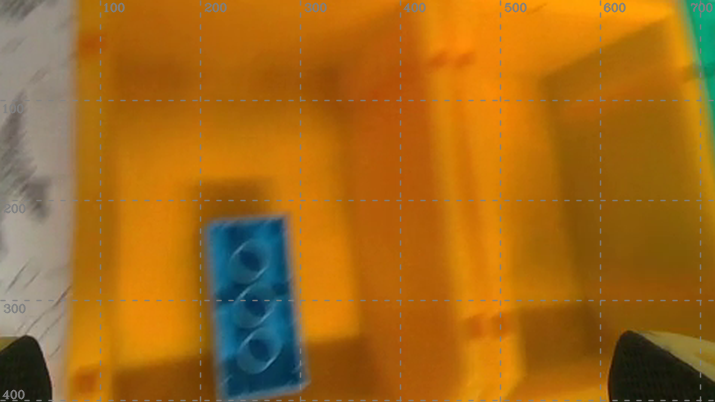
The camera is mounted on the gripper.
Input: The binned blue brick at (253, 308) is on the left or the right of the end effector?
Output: Left.
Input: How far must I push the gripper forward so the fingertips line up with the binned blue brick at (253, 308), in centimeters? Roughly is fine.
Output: Approximately 10 centimeters.
